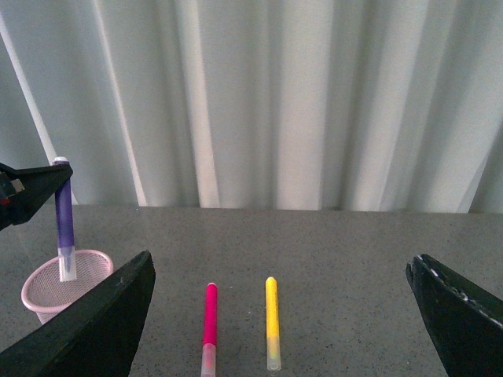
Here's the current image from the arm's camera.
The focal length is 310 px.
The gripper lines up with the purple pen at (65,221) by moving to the left.
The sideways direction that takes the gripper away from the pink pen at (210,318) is right.
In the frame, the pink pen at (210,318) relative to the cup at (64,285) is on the right.
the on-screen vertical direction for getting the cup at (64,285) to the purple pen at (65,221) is up
